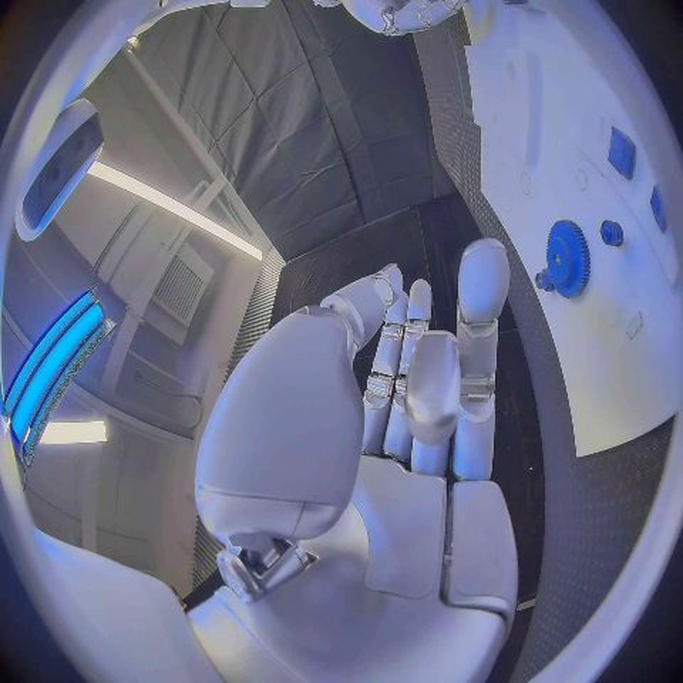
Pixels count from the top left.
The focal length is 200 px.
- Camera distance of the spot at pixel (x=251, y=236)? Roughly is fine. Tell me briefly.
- It's about 2.1 m away.
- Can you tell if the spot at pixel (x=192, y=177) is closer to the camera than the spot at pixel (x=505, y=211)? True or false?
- false
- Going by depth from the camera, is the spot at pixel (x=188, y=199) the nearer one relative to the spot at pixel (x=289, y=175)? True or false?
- false
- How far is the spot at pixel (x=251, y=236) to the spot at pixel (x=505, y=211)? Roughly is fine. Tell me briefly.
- Somewhere around 2.6 m.
